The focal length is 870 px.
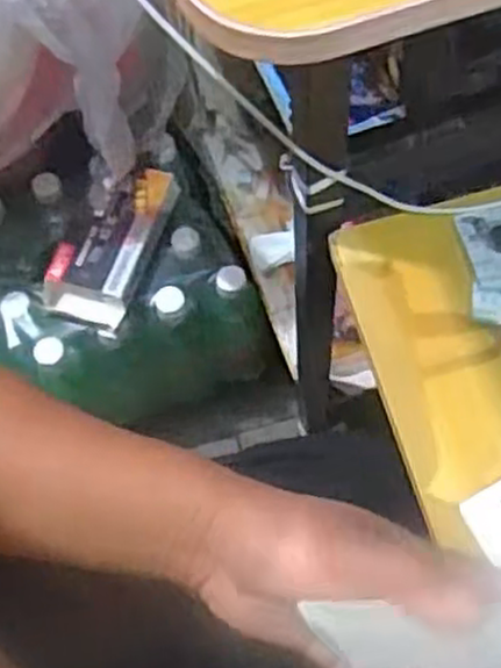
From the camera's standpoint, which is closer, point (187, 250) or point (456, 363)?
point (456, 363)

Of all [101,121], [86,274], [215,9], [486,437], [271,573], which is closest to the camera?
[215,9]

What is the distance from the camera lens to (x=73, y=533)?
0.343 m

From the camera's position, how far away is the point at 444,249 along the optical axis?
0.556 meters

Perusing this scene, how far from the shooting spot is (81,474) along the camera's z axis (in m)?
0.346

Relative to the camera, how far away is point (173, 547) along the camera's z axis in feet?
1.110

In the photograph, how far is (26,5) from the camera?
0.587 meters

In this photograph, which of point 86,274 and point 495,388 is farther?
point 86,274

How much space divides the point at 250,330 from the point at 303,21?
605 mm

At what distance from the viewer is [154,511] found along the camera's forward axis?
1.124 ft

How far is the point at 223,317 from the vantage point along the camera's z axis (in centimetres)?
88.3

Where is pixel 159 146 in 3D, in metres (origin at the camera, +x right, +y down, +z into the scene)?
(-0.097, -0.201, 0.946)

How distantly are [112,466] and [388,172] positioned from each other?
266 millimetres

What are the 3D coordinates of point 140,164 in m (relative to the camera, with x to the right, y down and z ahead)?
(-0.114, -0.175, 0.911)

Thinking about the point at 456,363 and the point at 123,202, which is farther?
the point at 123,202

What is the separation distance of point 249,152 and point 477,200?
0.437m

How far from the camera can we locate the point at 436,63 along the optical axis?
794 mm

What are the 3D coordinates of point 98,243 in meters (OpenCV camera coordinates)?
(-0.151, -0.090, 0.874)

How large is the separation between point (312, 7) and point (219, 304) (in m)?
0.607

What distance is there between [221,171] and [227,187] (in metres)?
0.022

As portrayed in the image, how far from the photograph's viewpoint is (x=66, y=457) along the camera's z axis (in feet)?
1.140

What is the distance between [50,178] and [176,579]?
0.678 metres

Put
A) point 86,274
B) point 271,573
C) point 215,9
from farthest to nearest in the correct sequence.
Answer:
point 86,274 > point 271,573 > point 215,9
